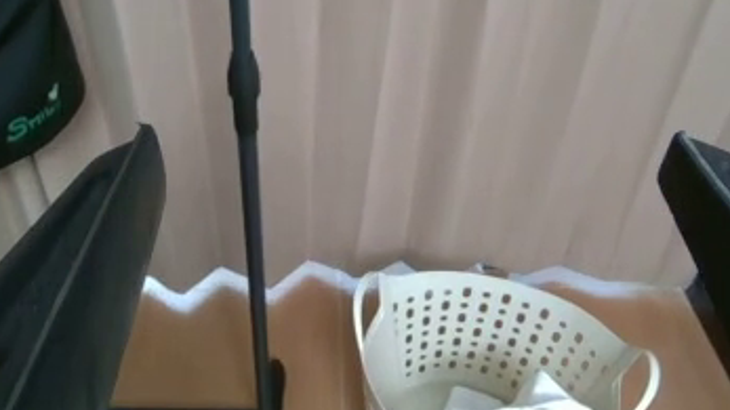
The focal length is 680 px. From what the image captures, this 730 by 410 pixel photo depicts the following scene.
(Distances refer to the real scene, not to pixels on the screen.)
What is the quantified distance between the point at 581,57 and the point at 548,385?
1.924 feet

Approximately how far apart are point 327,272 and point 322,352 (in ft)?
0.685

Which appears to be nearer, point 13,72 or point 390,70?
point 13,72

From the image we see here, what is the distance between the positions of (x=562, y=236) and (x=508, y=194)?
20.8 cm

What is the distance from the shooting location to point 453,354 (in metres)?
1.359

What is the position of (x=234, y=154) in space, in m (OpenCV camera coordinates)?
(-0.260, -0.100, 1.349)

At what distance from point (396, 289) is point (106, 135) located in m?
0.624

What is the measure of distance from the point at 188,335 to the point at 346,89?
652mm

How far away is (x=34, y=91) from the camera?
87.6cm

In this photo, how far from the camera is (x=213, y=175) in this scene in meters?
1.412

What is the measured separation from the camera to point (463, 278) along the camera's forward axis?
1.226 metres

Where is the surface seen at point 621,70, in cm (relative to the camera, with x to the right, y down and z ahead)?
(47.2, -24.9, 125.0)

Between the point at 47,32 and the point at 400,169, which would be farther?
the point at 400,169

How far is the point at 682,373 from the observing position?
4.998ft

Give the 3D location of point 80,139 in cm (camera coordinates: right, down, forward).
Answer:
(-53.5, -12.3, 127.0)

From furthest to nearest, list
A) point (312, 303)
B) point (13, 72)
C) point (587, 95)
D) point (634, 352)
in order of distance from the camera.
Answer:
point (312, 303), point (587, 95), point (634, 352), point (13, 72)

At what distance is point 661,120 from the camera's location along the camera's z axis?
1333 mm

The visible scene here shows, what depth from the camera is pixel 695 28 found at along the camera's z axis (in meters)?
1.186

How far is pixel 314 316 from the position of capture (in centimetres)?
156.0

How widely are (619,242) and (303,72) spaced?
0.851 metres

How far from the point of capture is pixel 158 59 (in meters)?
1.184

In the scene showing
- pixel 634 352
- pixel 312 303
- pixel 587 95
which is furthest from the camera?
pixel 312 303
